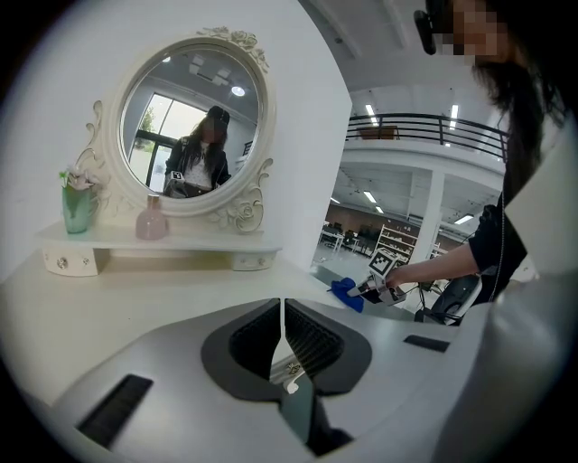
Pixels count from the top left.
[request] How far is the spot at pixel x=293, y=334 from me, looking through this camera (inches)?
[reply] 3.5 inches
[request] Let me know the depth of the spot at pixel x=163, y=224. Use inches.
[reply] 10.5 inches
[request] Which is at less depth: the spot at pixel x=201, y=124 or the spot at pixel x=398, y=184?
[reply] the spot at pixel x=201, y=124
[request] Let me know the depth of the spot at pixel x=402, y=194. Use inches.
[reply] 123.9 inches
